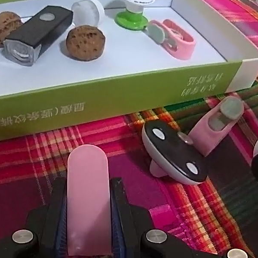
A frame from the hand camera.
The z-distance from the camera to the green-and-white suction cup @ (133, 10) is 23.2 cm.
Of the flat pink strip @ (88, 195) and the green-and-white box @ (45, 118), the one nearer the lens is the flat pink strip.
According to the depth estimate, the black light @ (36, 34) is 17.7 cm from the camera.
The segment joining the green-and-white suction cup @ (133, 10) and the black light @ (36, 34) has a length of 10.0 cm.
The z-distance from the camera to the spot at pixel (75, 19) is 22.1 cm.
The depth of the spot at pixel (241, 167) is 16.7 cm.
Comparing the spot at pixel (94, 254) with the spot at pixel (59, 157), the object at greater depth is the spot at pixel (59, 157).
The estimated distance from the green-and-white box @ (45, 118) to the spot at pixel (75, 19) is 12.2 cm.
